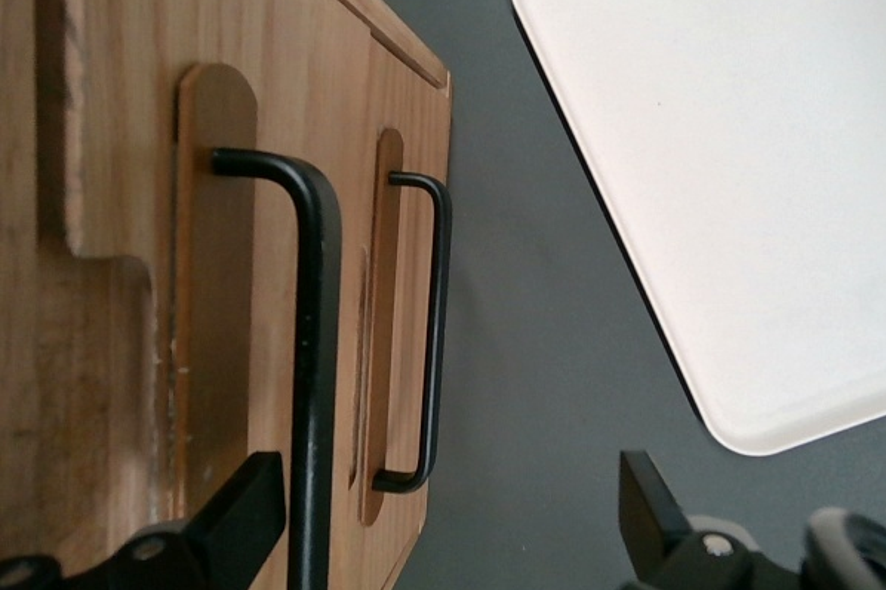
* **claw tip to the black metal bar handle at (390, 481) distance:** 6.4 in
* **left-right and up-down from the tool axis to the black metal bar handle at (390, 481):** left by 1.5 in, then down by 3.1 in
